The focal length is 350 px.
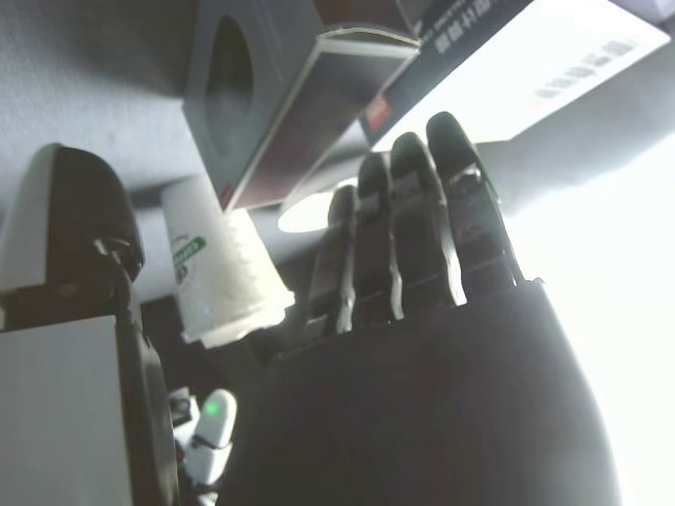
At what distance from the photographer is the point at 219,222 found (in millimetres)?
270

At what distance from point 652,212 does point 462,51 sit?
1.337 feet

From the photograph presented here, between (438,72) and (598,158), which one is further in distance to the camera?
(598,158)

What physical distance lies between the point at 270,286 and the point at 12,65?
0.181m

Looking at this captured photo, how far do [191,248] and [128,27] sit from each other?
0.155 m

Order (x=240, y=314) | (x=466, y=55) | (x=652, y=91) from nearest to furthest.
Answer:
(x=466, y=55)
(x=240, y=314)
(x=652, y=91)

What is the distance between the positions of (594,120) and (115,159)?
19.46 inches

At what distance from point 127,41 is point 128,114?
0.050 m

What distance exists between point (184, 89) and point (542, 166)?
45.6 cm

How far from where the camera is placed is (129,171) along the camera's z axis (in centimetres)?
23.5

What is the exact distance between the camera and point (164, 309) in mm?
765

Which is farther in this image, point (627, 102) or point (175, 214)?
point (627, 102)

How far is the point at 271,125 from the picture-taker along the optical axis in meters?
0.117

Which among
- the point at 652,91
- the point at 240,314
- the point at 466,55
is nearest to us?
the point at 466,55

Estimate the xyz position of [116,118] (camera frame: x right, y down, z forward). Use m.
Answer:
(-0.130, -0.080, 0.183)

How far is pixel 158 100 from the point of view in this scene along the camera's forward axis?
18.1cm

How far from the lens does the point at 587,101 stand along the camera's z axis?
1.356 feet

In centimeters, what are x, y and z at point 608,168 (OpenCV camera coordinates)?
(31.1, -12.7, 43.4)

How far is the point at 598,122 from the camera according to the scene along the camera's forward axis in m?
0.417

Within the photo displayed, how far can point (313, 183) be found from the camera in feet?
1.104

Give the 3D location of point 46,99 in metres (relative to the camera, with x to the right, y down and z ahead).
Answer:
(-0.142, -0.077, 0.153)

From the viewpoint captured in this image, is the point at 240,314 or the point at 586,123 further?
the point at 586,123

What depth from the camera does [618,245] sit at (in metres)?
0.465
